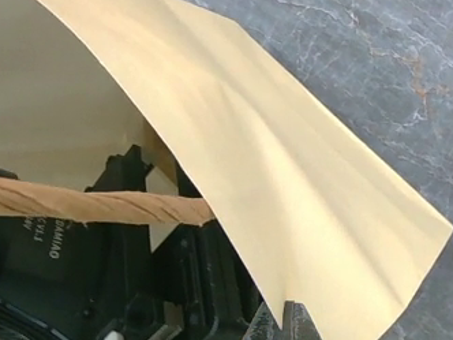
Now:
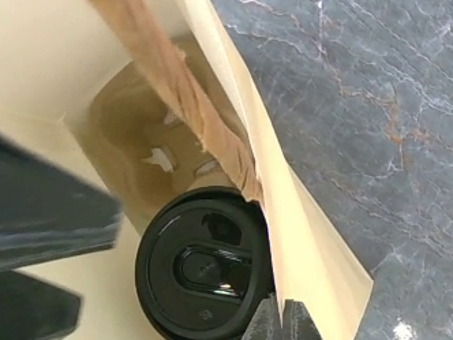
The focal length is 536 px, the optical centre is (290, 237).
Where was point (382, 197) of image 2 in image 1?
[409, 142]
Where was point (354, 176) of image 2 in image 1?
[383, 124]
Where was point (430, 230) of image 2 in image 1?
out of view
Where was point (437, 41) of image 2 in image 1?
out of view
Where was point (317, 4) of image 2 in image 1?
out of view
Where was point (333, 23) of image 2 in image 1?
out of view
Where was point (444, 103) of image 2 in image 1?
out of view
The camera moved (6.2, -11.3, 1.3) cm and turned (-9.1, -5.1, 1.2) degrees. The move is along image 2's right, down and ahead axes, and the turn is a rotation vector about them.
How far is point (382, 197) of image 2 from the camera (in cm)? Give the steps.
In image 1: (409, 142)
Lens distortion: small
Corrected for the turn = (409, 142) rotated by (9.1, 5.1, -1.2) degrees = (464, 44)
Disparity in y = 44 - 197 = -153 px
Pixels from centre = 44 - 237 = -193 px
Depth = (focal length * move down - pixels from centre * move ahead) / disparity = (536 * (-11.3) - (-193) * 1.3) / (-153) = (-6056.8 - (-250.9)) / (-153) = -5805.9 / (-153) = 37.9 cm
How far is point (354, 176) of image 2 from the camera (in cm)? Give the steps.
In image 1: (383, 124)
Lens distortion: small
Corrected for the turn = (383, 124) rotated by (9.1, 5.1, -1.2) degrees = (436, 25)
Disparity in y = 25 - 176 = -151 px
Pixels from centre = 25 - 237 = -212 px
Depth = (focal length * move down - pixels from centre * move ahead) / disparity = (536 * (-11.3) - (-212) * 1.3) / (-151) = (-6056.8 - (-275.6)) / (-151) = -5781.2 / (-151) = 38.3 cm
